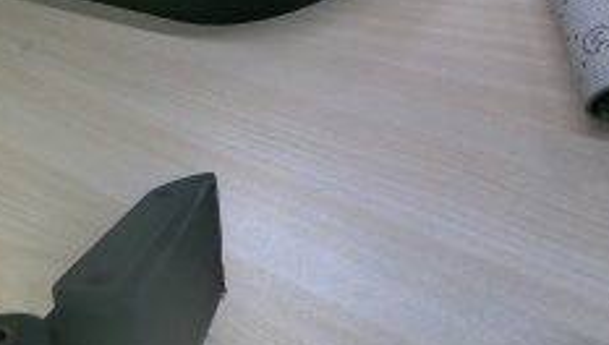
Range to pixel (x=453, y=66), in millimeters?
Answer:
181mm
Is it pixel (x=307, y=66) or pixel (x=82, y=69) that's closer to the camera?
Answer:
Pixel (x=307, y=66)
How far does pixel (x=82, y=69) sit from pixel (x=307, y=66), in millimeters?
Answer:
99mm
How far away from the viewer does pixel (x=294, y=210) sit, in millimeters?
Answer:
172mm
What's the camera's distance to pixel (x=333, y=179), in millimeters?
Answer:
174mm
